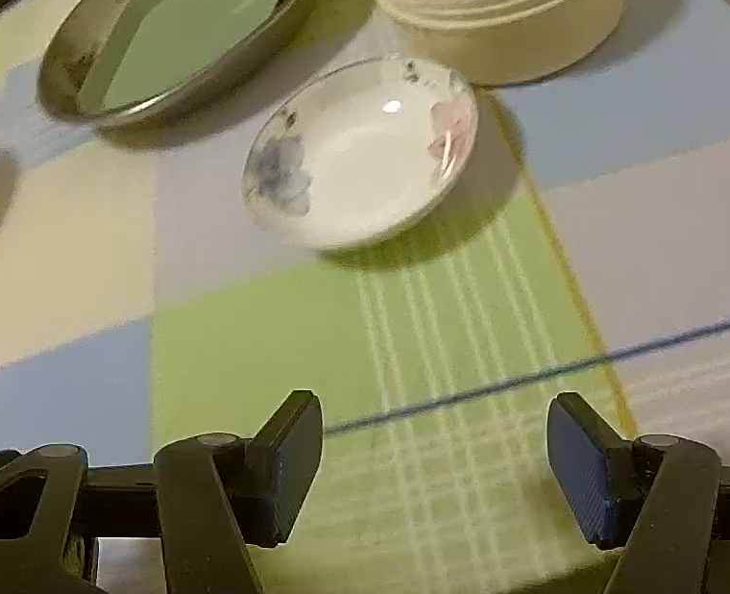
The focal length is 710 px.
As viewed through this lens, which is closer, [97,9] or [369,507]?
[369,507]

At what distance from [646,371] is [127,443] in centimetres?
20.4

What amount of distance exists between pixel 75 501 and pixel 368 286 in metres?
0.205

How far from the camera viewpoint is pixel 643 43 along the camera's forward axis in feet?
0.952

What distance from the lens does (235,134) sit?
36.0 centimetres

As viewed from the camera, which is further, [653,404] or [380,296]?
[380,296]

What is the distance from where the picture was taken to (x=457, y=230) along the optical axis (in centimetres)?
27.7

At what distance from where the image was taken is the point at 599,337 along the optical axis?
0.764 feet

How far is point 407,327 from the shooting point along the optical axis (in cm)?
26.4

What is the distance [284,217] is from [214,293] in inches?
1.77

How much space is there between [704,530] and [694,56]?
26.5cm

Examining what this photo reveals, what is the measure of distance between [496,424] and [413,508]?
0.039m

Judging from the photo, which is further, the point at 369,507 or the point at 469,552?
the point at 369,507

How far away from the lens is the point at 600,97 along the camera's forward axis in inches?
11.20

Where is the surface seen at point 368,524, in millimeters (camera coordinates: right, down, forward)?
(0, 75, 232)

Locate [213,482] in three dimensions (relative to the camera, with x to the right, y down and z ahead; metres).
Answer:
(-0.019, 0.023, 0.087)

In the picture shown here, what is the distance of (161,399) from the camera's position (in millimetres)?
291

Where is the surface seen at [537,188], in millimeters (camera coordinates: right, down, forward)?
(67, -42, 273)

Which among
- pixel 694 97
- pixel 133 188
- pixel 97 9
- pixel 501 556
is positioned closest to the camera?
pixel 501 556

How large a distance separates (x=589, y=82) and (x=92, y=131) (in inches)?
11.74

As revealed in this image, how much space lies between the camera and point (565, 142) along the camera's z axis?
279 millimetres

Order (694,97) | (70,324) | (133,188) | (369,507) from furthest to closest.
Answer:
(133,188) → (70,324) → (694,97) → (369,507)

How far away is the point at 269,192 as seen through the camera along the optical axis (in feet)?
1.026
